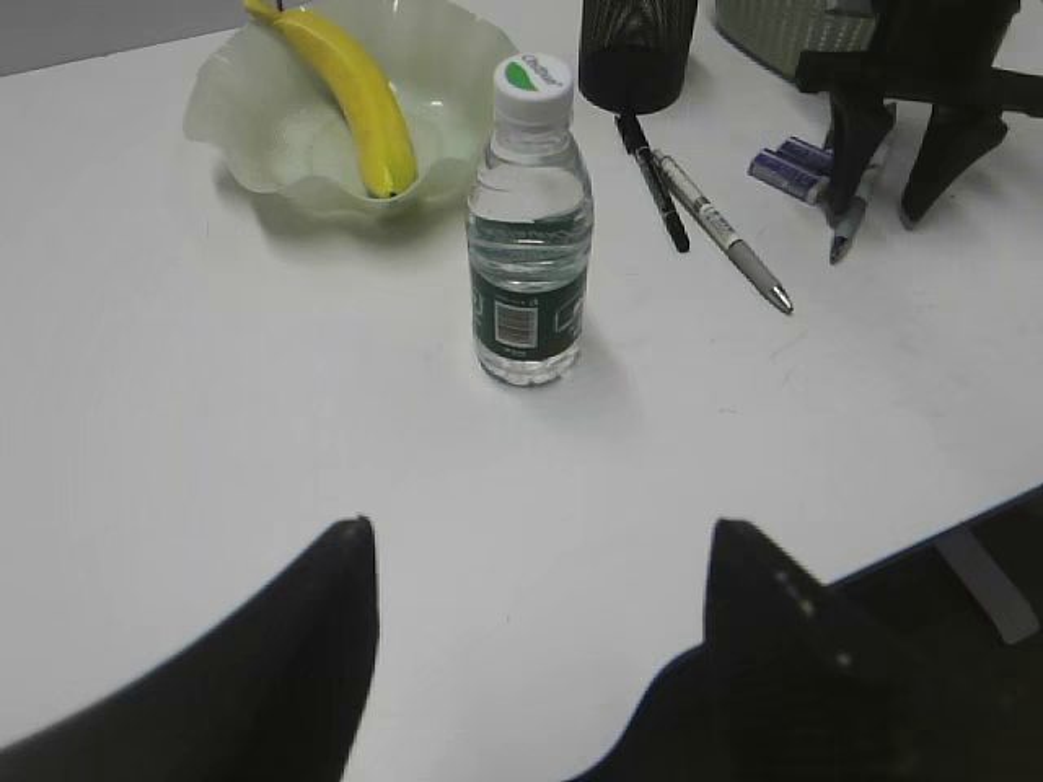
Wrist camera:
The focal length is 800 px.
the bottle grasp width = 56 mm
the bottle camera distance = 344 mm
